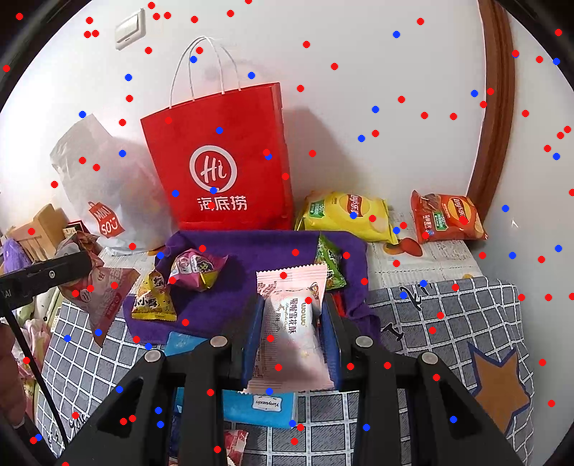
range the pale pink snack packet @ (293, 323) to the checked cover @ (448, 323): 28.4 cm.
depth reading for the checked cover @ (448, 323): 25.1 cm.
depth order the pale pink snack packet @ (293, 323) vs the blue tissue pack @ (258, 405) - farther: The blue tissue pack.
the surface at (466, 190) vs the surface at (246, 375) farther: The surface at (466, 190).
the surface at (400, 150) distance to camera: 39.4 cm.
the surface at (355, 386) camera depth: 6.6 cm.
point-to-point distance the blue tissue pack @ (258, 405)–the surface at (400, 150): 48.9 cm.
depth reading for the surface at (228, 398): 16.6 cm.
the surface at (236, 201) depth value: 35.6 cm.
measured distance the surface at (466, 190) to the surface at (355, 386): 59.5 cm.
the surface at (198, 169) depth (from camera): 32.2 cm.
